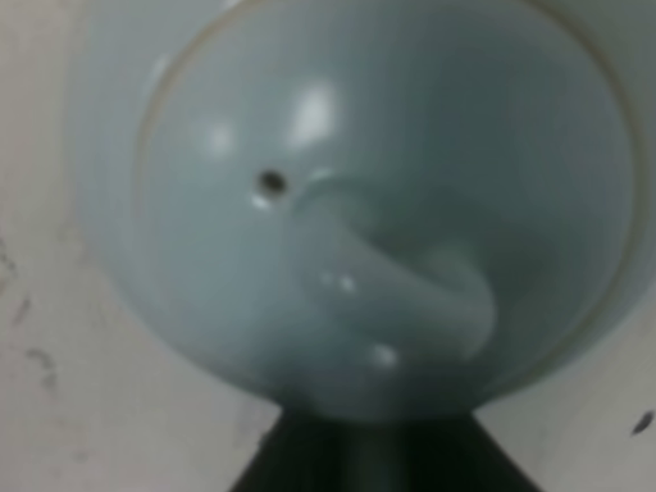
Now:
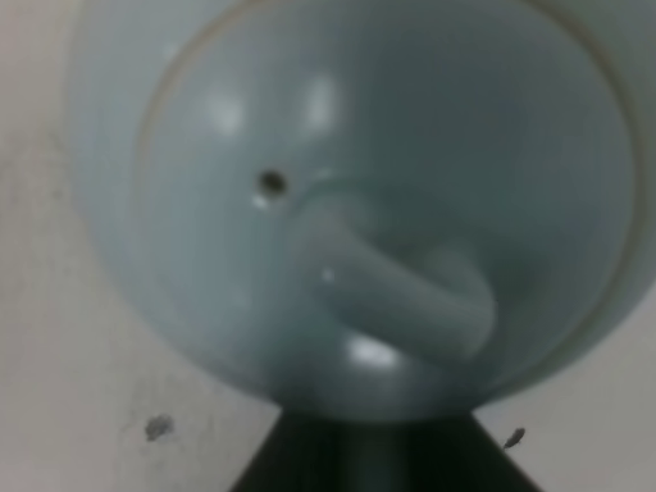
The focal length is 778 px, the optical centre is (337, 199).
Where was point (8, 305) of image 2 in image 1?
[109, 332]
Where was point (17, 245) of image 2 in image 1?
[111, 271]
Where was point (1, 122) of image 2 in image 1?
[82, 150]
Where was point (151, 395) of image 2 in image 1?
[260, 408]
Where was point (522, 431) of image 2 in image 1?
[651, 412]
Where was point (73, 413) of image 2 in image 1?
[185, 433]
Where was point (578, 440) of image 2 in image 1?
out of view
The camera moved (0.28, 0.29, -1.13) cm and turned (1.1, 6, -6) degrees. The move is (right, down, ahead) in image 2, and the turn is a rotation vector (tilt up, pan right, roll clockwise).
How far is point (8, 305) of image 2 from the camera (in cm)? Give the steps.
Same point in image 1: (109, 332)
Lens distortion: small
Without the rotation = (109, 332) rotated by (-1.1, -6, 6) degrees = (2, 323)
Disparity in y = 323 - 305 = 18 px
Pixels from centre = 323 - 199 = 124 px
Depth = (focal length · move down - pixels from centre · move ahead) / disparity = (778 · 0.29 - 124 · (-1.13)) / 18 = (225.62 - (-140.12)) / 18 = 365.74 / 18 = 20.3 cm
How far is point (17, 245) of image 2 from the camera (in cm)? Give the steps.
Same point in image 1: (111, 271)
Lens distortion: small
Without the rotation = (111, 271) rotated by (-1.1, -6, 6) degrees = (12, 260)
Disparity in y = 260 - 245 = 15 px
Pixels from centre = 260 - 199 = 61 px
Depth = (focal length · move down - pixels from centre · move ahead) / disparity = (778 · 0.29 - 61 · (-1.13)) / 15 = (225.62 - (-68.93)) / 15 = 294.55 / 15 = 19.6 cm
